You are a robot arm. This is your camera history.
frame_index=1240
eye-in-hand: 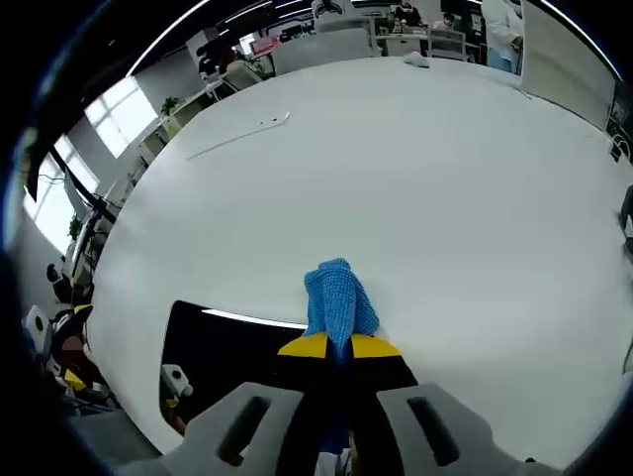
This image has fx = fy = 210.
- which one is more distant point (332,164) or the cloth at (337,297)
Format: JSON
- {"result": "point (332,164)"}
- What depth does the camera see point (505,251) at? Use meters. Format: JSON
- {"result_m": 0.137}
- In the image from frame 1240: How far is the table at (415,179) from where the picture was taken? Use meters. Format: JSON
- {"result_m": 0.204}
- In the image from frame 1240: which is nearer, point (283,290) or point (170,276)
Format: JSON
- {"result": "point (283,290)"}
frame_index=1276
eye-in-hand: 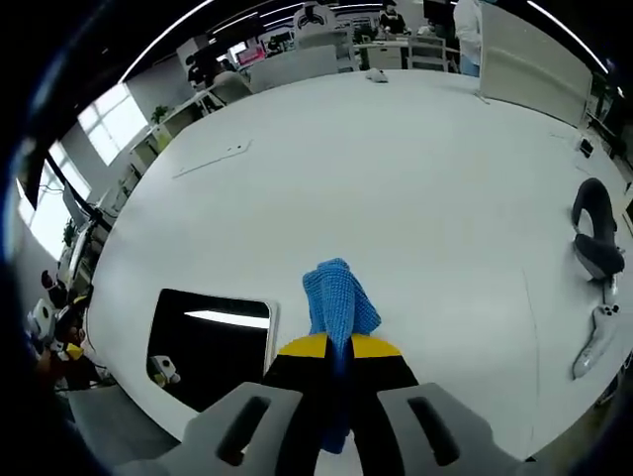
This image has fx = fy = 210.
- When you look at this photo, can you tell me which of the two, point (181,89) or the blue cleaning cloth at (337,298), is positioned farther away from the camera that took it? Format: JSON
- {"result": "point (181,89)"}
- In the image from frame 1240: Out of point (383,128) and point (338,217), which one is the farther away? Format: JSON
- {"result": "point (383,128)"}
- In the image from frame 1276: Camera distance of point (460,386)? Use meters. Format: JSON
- {"result_m": 0.124}
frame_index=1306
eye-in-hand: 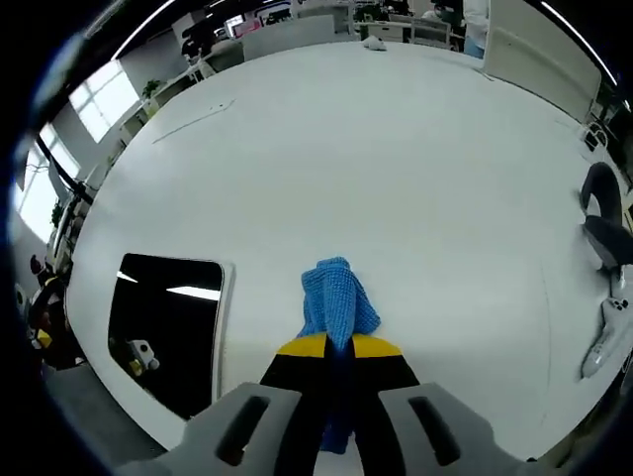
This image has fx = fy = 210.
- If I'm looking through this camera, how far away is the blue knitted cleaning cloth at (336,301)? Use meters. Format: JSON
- {"result_m": 0.104}
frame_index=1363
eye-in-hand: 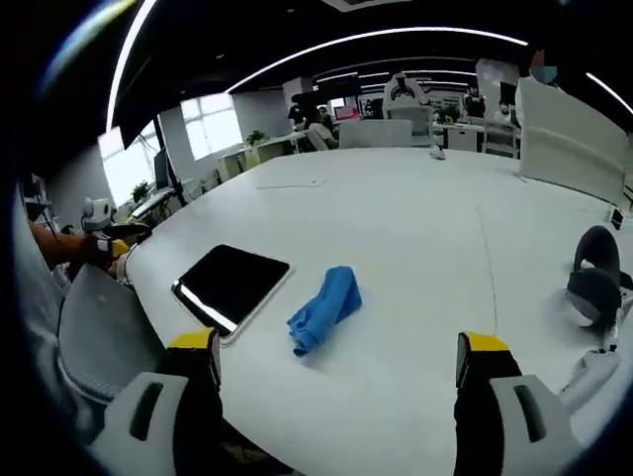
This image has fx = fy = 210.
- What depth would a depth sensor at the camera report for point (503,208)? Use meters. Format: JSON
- {"result_m": 0.347}
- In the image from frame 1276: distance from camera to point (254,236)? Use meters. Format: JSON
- {"result_m": 0.273}
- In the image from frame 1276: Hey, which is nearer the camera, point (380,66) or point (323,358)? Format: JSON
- {"result": "point (323,358)"}
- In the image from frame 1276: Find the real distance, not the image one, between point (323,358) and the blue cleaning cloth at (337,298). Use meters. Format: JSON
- {"result_m": 0.034}
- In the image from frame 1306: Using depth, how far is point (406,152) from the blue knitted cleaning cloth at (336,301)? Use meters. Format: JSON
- {"result_m": 0.183}
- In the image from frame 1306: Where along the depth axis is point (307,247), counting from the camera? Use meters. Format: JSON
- {"result_m": 0.166}
